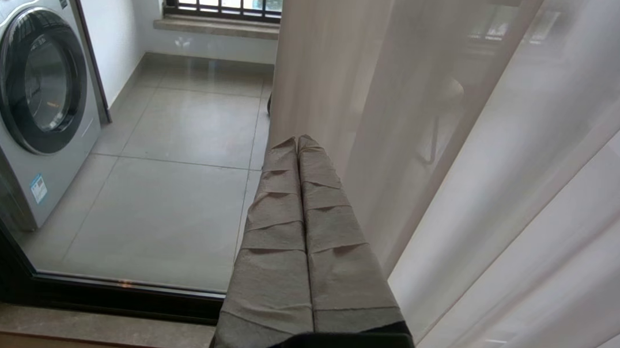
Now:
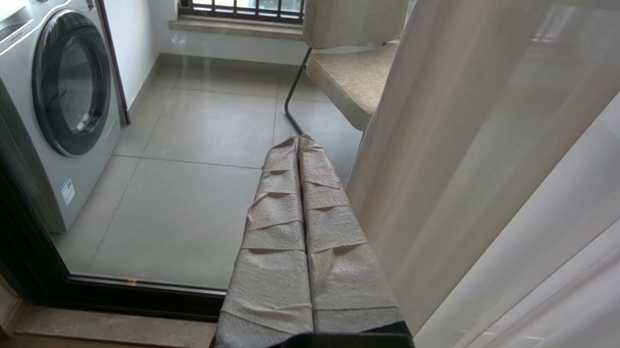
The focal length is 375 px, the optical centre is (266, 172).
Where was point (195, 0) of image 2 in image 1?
[180, 0]
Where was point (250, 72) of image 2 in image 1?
[236, 72]
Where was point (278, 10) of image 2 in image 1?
[262, 9]
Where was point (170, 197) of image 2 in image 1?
[145, 196]
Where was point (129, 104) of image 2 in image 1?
[110, 103]
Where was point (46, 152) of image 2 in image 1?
[13, 150]
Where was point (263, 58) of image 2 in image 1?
[248, 58]
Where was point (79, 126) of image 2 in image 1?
[52, 124]
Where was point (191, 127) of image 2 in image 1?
[172, 127]
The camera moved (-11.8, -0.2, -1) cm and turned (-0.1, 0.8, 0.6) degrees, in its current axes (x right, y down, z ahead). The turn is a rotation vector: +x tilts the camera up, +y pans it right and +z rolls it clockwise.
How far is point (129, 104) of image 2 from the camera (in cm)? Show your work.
Match in image 1: (110, 103)
Lens distortion: small
Without the rotation = (110, 103) rotated by (0.1, -0.8, -0.6) degrees = (103, 104)
Parallax in x = 103 - 129 = -26 px
Pixels from centre = 103 - 266 = -163 px
Depth = (focal length × move right - pixels from centre × move ahead) / parallax = (375 × (-11.8) - (-163) × (-1)) / (-26) = (-4425 - 163) / (-26) = -4588 / (-26) = 176.5 cm
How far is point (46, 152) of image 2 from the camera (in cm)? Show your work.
Match in image 1: (13, 150)
Lens distortion: small
Without the rotation = (13, 150) rotated by (0.1, -0.8, -0.6) degrees = (5, 152)
Parallax in x = 5 - 46 = -41 px
Pixels from centre = 5 - 266 = -261 px
Depth = (focal length × move right - pixels from centre × move ahead) / parallax = (375 × (-11.8) - (-261) × (-1)) / (-41) = (-4425 - 261) / (-41) = -4686 / (-41) = 114.3 cm
